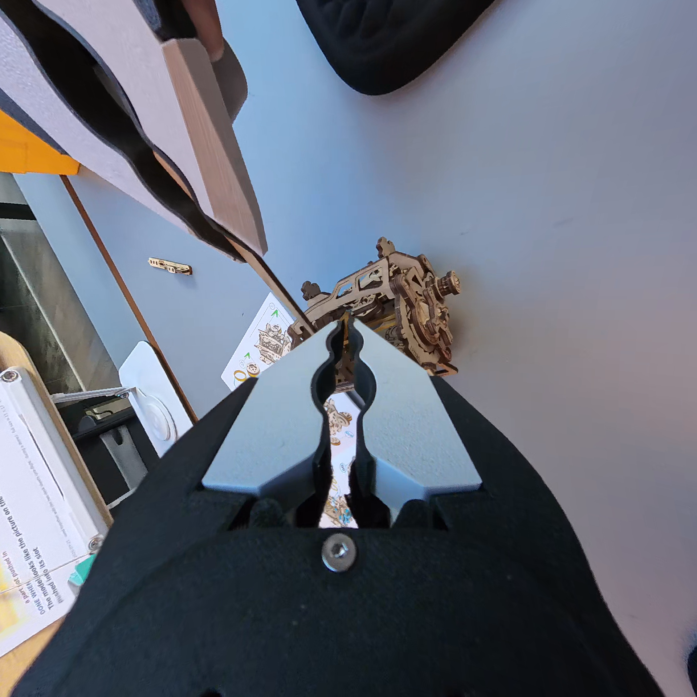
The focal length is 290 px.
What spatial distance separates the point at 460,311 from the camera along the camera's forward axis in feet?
0.602

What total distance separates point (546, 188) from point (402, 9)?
0.111 meters

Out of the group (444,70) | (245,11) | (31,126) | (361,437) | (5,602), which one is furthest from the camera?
(5,602)

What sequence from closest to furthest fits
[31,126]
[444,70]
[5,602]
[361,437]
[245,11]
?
[361,437] < [31,126] < [444,70] < [245,11] < [5,602]

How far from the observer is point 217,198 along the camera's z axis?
0.101 meters

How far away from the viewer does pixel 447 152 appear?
0.538ft

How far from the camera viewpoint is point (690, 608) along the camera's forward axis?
16.1 cm

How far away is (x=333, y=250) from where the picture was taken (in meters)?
0.220

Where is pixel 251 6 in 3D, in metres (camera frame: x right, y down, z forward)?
(-0.066, -0.235, 0.201)

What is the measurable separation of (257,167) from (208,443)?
0.238 meters

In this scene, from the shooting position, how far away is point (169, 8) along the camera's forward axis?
7.1 centimetres

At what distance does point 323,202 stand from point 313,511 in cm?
28.2

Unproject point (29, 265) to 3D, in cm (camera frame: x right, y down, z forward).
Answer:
(-337.9, -88.4, 310.2)

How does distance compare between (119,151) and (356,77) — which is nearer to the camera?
(119,151)

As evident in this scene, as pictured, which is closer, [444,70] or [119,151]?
[119,151]

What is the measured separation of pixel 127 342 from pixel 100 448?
0.957 m

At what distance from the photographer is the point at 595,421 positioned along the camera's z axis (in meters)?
0.161

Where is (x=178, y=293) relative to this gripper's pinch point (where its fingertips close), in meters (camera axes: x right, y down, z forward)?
(-0.201, -0.050, 0.194)

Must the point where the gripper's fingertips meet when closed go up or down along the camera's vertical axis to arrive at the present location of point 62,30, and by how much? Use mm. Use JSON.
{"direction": "up", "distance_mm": 79}

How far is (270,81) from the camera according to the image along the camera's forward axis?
20.9cm

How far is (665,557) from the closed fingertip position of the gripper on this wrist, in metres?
0.218

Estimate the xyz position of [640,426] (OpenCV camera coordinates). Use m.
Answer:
(0.151, 0.041, 0.151)

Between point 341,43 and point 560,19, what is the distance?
10.5 centimetres

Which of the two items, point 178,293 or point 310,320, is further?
point 178,293

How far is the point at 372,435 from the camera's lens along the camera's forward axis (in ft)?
0.249

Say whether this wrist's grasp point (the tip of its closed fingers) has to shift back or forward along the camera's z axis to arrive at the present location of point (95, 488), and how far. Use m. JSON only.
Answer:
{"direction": "forward", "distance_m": 0.168}

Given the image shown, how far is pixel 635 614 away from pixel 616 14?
309 mm
